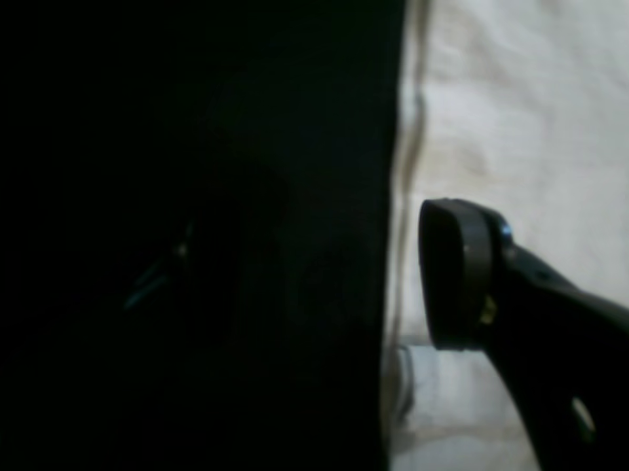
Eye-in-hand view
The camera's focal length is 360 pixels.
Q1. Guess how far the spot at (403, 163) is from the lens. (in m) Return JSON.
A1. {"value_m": 0.15}

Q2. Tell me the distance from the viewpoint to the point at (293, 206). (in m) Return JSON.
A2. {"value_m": 0.15}

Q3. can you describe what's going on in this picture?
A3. it's a dim, blurry close-up with a very dark area filling the left side and pale, wrinkled cloth on the right. a black gripper finger reaches in from the lower right over the cloth, and a darker shape is barely visible on the left.

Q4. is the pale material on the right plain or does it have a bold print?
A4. it looks plain, with just some soft creases and slightly uneven shading.

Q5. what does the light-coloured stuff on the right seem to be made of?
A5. some kind of fabric

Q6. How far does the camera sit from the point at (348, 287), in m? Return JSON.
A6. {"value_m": 0.15}

